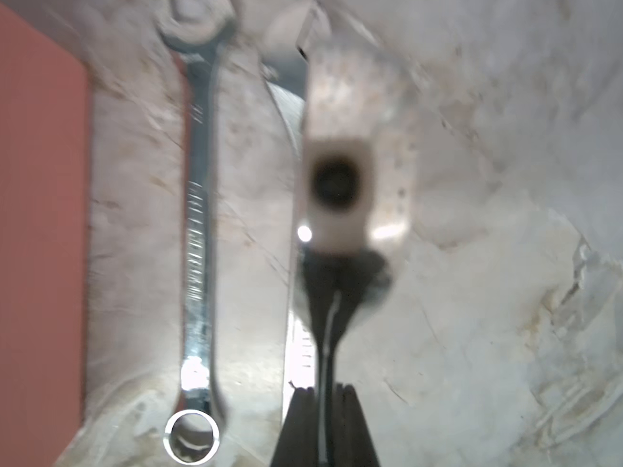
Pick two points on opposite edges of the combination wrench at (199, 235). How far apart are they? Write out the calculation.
Real size ≈ 25.0 cm
Opposite edges: (196, 20), (203, 463)
Apparent size = √((203 - 196)² + (463 - 20)²) = 443 px
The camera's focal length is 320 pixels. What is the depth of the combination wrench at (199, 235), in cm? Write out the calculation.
Distance = focal length × real size / apparent size = 320 × 25.0 / 443 = 18.1 cm
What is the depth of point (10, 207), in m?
0.136
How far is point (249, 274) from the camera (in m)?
0.195
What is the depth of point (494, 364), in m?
0.202
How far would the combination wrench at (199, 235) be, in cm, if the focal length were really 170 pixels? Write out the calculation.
Distance = focal length × real size / apparent size = 170 × 25.0 / 443 = 9.6 cm
